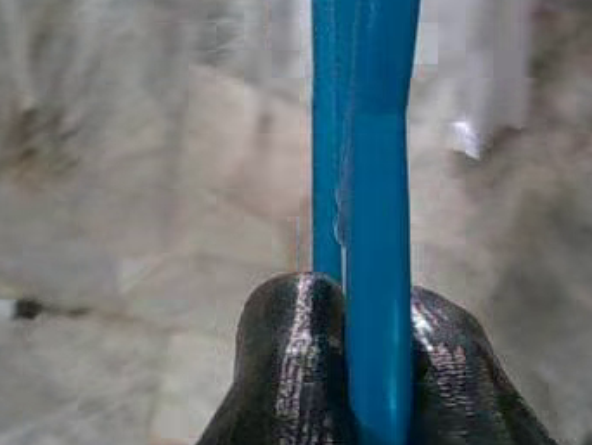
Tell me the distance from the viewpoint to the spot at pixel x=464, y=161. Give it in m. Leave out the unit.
1.063
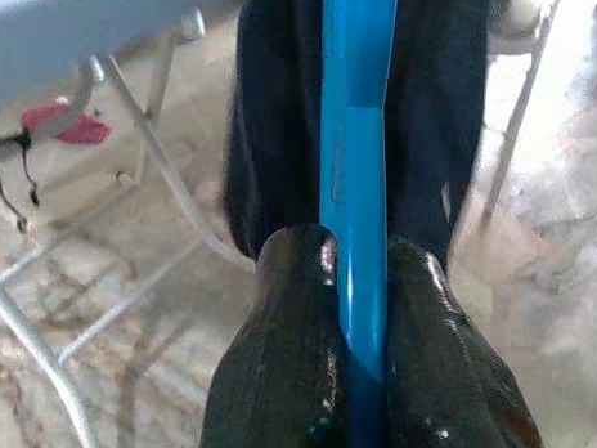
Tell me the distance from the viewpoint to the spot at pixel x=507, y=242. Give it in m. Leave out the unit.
1.120
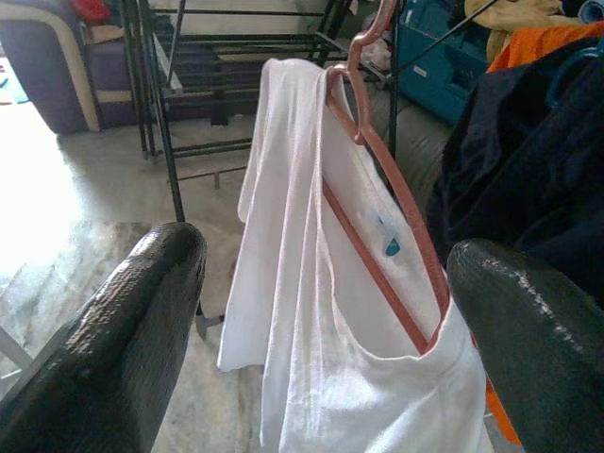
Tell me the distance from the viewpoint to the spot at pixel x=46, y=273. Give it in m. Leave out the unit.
0.967
